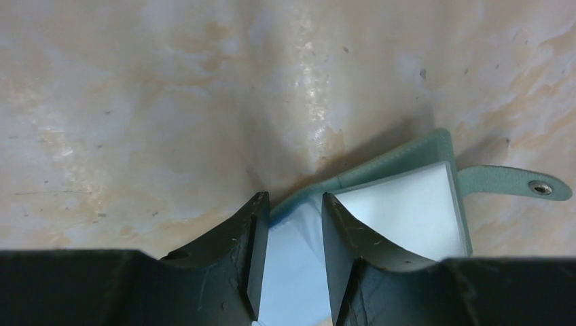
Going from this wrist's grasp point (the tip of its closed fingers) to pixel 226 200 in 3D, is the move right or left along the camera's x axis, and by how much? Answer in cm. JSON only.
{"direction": "left", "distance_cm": 3.3}

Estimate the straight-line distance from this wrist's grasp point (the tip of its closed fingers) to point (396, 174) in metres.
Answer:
0.06

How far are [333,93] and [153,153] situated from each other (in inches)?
3.31

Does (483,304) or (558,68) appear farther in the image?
(558,68)

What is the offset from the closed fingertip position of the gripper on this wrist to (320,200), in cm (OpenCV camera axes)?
(1.5, 0.0, 0.4)

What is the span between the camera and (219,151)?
0.439 feet

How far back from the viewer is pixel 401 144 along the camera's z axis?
0.519 ft

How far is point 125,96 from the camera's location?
114 mm

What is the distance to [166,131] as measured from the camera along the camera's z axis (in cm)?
12.4

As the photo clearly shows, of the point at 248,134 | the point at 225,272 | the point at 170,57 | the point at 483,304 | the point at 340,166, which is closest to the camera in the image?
the point at 483,304

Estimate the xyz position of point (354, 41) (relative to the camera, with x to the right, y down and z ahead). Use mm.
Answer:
(27, -53, 127)

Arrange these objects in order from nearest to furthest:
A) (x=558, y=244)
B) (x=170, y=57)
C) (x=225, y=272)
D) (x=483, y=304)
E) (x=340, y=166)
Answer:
(x=483, y=304) < (x=225, y=272) < (x=170, y=57) < (x=340, y=166) < (x=558, y=244)

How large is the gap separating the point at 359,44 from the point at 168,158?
0.10m

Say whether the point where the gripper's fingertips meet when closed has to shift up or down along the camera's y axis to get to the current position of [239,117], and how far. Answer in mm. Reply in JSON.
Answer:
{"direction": "up", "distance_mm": 39}

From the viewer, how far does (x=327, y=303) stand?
19.4cm

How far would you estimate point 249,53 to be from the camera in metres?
0.12

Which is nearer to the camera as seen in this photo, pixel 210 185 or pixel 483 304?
pixel 483 304

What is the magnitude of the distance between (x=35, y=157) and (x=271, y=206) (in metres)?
0.10

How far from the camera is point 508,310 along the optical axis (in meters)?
0.03

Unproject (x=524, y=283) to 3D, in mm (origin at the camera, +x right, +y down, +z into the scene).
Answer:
(25, 13, 32)

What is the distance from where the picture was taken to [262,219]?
0.398ft

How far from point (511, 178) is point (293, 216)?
0.12m

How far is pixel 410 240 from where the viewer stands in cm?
16.5

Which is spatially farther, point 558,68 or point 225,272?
point 558,68

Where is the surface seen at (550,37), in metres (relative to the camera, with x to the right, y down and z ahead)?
(0.136, -0.067, 0.153)

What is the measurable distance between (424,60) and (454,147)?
58mm

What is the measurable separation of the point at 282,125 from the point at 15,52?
0.10 meters
